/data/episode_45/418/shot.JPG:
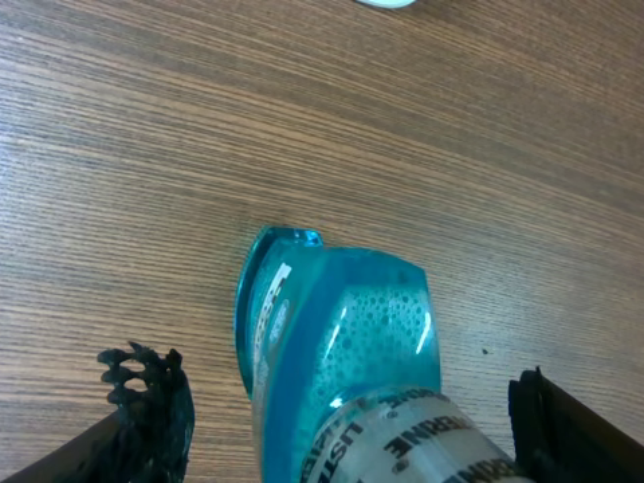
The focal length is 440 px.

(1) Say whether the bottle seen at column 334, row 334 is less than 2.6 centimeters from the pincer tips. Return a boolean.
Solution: true
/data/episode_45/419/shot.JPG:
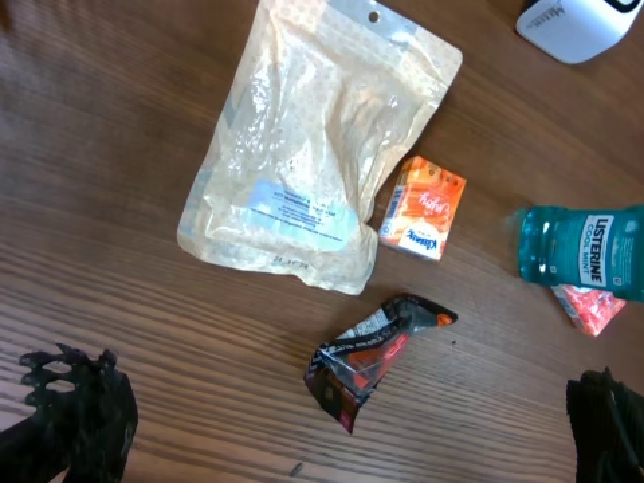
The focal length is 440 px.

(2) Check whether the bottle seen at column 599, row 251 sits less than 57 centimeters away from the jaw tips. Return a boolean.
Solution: true
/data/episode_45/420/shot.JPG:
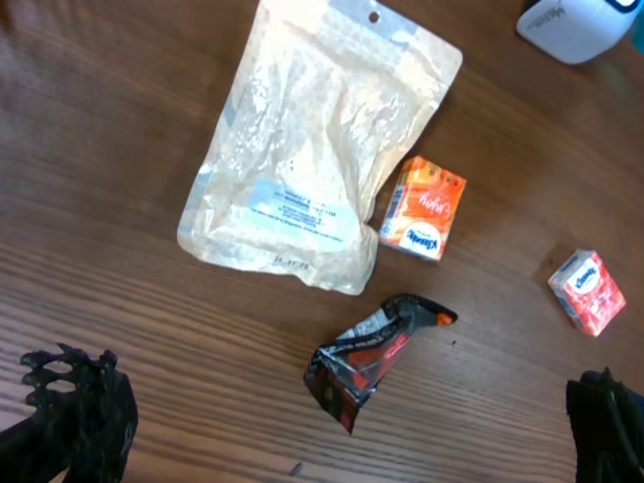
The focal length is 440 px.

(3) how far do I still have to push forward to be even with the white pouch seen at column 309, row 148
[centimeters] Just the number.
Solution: 24.1
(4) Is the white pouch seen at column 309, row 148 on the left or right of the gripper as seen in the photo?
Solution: left
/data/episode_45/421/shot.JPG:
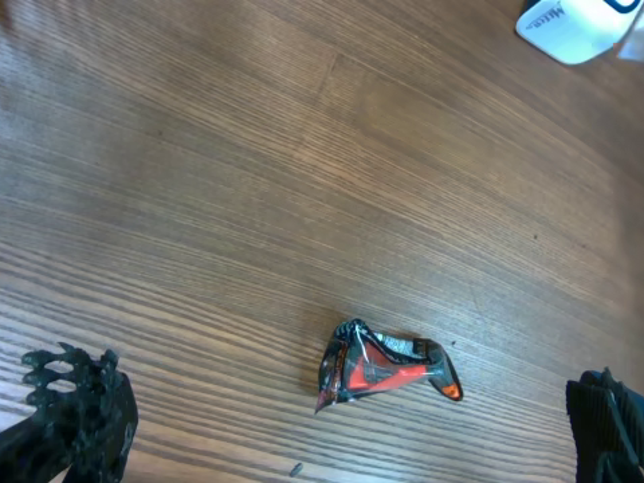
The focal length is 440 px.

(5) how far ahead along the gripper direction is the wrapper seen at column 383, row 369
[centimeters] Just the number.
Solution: 19.4
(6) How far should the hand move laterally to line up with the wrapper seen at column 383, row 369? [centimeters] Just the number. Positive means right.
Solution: 2.1
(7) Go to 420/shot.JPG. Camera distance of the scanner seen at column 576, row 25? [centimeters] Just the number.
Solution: 38.4
